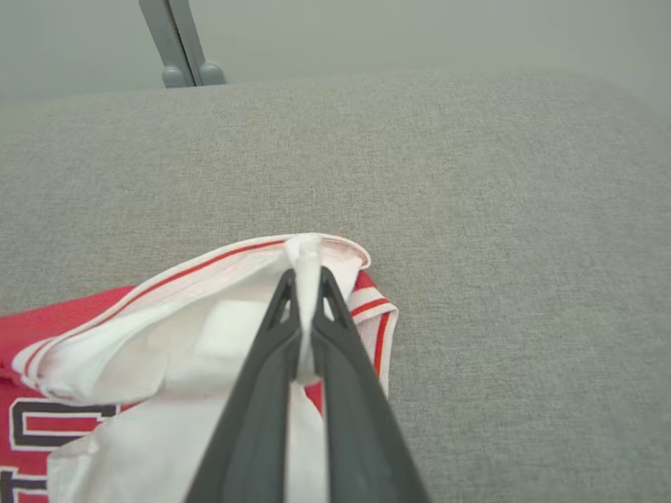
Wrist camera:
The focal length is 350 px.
What's the distance to the point at <38, 121> from the camera position?
a: 285 mm b: 1368 mm c: 625 mm
a: 285 mm

Tell me how far it is between the point at <274, 171> and the point at <12, 191>.
a: 350 mm b: 119 mm c: 601 mm d: 204 mm
d: 204 mm

Give me the depth of the point at <174, 202>.
a: 230 mm b: 475 mm
a: 230 mm

i need the depth for the point at <646, 294>
a: 358 mm b: 218 mm c: 963 mm d: 587 mm
b: 218 mm

Need depth of the point at <12, 191> from the camera.
a: 232 mm b: 113 mm c: 55 mm d: 477 mm
a: 232 mm

What's the range from the camera to the point at <317, 153>?
a: 264 mm b: 445 mm c: 157 mm
a: 264 mm

